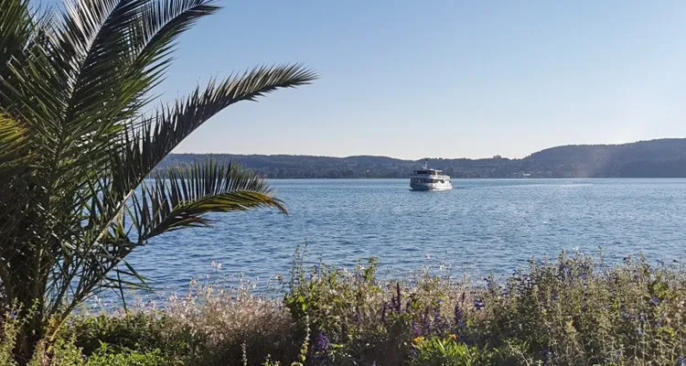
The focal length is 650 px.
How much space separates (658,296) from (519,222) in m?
34.7

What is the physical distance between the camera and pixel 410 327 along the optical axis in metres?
5.50

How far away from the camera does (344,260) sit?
791 inches

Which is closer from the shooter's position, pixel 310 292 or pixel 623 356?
pixel 623 356

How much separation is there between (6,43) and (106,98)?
0.80 metres

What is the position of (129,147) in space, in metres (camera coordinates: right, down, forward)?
(-1.81, -0.30, 5.50)

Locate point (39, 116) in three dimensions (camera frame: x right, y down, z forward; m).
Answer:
(-2.26, -0.49, 4.83)

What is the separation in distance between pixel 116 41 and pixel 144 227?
162cm

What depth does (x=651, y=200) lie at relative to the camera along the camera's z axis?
7000 cm

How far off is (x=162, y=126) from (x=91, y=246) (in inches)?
47.4

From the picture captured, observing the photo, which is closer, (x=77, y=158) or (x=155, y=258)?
(x=77, y=158)

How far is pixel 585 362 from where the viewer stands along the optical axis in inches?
176

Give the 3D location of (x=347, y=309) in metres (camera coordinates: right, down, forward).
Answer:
(0.04, 1.18, 6.05)

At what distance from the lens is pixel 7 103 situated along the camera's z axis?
5059 millimetres

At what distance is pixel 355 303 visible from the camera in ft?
20.0

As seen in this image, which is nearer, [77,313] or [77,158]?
[77,158]

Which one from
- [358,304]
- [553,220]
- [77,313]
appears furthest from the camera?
[553,220]

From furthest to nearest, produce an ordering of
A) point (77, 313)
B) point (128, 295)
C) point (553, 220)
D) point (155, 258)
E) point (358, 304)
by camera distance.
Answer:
point (553, 220), point (155, 258), point (128, 295), point (77, 313), point (358, 304)

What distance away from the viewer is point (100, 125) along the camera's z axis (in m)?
5.11

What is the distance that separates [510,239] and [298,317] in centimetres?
2310

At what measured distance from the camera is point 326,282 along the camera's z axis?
259 inches

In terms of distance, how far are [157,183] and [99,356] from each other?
6.10ft

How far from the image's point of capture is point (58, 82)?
15.8 ft
